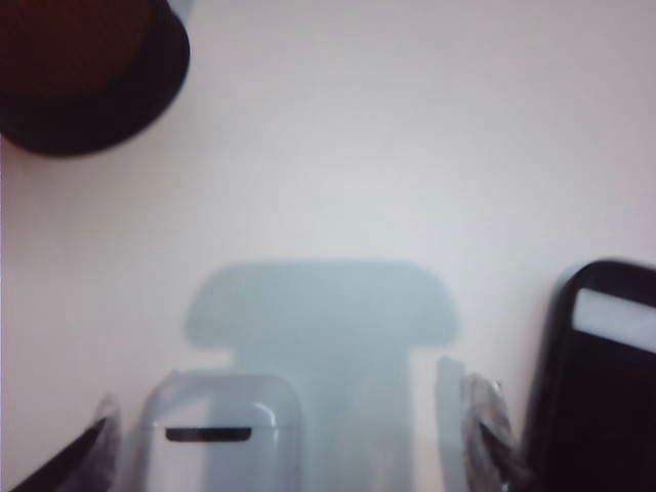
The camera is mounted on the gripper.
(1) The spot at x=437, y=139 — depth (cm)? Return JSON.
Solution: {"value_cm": 16.6}
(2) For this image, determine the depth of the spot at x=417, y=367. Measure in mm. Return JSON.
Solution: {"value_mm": 138}
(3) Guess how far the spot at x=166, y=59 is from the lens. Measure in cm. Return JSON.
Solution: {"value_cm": 17.7}
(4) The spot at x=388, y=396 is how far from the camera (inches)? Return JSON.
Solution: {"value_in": 5.4}
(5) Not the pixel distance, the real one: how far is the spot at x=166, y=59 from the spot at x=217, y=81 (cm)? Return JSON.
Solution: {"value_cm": 2.0}
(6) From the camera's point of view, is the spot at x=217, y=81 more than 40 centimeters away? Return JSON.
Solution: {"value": false}
